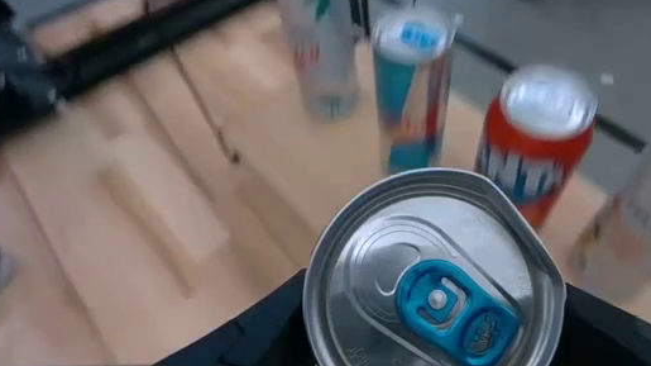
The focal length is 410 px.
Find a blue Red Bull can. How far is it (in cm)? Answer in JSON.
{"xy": [413, 32], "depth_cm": 26.2}
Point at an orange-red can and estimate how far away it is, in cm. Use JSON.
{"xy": [537, 127], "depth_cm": 23.1}
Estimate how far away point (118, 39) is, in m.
0.542
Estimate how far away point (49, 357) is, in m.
0.341
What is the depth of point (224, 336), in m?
0.068
